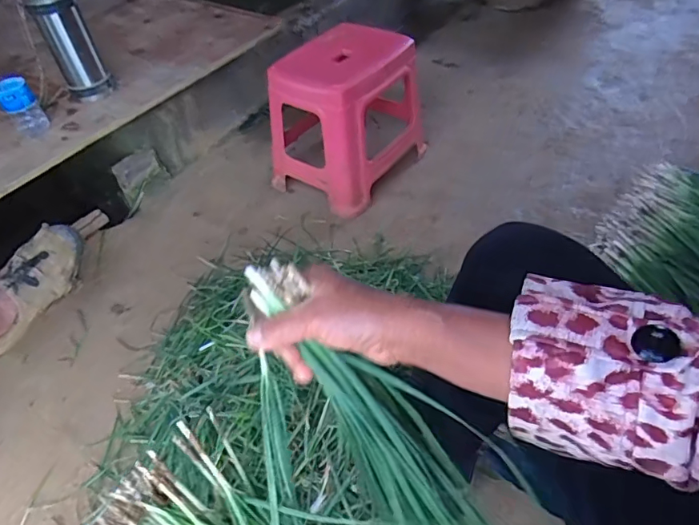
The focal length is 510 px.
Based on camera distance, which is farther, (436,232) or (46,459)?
(436,232)

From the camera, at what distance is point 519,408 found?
35.1 centimetres

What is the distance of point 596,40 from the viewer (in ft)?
6.233

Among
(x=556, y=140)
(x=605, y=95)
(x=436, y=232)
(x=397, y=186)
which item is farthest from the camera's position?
(x=605, y=95)

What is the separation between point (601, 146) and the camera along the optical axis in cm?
142.6

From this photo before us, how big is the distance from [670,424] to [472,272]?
187 millimetres

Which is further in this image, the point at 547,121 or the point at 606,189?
the point at 547,121

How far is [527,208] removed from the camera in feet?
4.129

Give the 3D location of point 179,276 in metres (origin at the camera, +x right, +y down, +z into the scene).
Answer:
(-0.378, 0.030, 1.126)

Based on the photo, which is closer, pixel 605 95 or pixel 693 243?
pixel 693 243

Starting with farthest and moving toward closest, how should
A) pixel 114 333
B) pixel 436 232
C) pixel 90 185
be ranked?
pixel 90 185, pixel 436 232, pixel 114 333

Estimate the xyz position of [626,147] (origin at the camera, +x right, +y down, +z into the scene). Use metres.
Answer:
(0.769, -0.320, 1.416)

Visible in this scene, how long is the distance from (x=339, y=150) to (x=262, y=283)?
2.608 feet

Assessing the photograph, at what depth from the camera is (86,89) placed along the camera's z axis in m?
1.205

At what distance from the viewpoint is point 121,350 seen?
990 mm

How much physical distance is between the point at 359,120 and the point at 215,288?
0.493m

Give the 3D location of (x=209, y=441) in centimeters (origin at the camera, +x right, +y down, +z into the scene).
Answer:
(-20.3, 25.8, 73.4)

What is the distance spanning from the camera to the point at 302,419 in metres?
0.777

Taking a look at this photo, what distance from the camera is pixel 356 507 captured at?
29.02 inches

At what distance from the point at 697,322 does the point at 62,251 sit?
3.216 ft

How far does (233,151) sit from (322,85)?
53.8 cm

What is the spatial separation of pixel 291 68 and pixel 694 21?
67.14 inches

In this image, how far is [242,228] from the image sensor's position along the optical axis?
1201 millimetres
